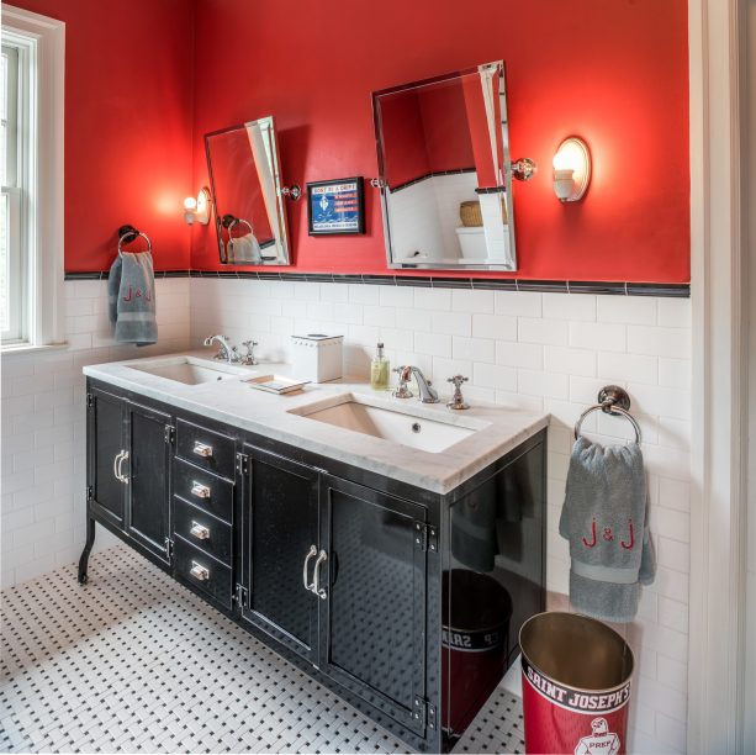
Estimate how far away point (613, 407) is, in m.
1.885
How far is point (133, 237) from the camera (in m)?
3.111
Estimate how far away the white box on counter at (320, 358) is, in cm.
258.2
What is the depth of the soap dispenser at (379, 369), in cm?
244.3
